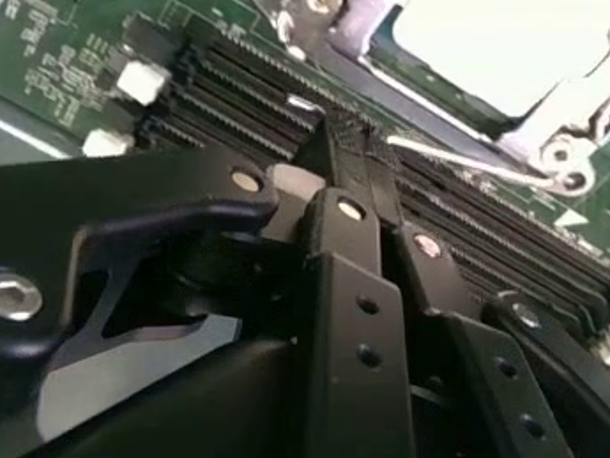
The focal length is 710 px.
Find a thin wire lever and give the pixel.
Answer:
[476,158]

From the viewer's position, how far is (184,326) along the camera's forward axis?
110 mm

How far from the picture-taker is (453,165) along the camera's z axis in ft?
0.594

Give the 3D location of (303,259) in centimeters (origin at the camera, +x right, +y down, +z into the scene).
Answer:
(0.0, 0.4, 10.6)

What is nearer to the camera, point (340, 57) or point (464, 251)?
point (340, 57)

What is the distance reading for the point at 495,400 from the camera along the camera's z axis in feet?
0.282

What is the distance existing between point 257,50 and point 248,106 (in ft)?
0.045

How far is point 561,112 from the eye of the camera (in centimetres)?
16.2

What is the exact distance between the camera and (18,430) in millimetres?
70

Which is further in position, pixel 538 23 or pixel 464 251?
pixel 464 251

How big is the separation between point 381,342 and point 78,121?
0.121 m

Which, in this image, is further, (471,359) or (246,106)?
(246,106)

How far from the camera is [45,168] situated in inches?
3.53

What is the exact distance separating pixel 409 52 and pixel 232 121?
4.7cm

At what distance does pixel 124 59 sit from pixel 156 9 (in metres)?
0.015

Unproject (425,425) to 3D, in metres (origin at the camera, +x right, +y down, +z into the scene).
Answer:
(0.015, 0.024, 0.088)

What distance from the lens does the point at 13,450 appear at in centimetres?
6.7

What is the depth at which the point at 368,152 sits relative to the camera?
14.6 cm
